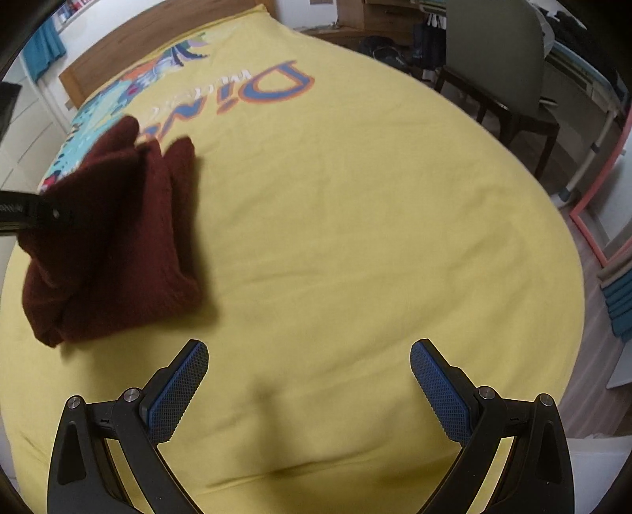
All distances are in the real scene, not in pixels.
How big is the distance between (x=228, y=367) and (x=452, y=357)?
156mm

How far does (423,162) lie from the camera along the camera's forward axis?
0.687ft

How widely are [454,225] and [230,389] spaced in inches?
8.50

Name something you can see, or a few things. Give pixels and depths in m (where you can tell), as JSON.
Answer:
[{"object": "garment", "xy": [114, 237], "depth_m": 0.187}, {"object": "grey chair", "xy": [498, 51]}]

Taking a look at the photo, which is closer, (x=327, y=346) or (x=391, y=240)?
(x=327, y=346)

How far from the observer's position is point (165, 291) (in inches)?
6.77

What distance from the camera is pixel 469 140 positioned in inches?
8.89

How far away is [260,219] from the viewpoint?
0.655ft

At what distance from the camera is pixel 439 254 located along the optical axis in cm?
17.0

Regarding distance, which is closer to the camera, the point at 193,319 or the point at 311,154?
the point at 193,319

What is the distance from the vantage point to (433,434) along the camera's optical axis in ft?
0.393

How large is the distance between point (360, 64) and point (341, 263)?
46.6 centimetres

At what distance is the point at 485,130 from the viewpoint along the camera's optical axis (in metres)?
0.239

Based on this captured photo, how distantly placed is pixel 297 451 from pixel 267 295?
0.113m

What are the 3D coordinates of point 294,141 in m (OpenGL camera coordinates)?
(-0.018, 0.138, -0.236)

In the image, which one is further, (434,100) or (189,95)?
(189,95)

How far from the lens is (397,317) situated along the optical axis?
0.508 ft

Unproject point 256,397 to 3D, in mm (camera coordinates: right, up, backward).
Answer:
(-37, -86, -146)
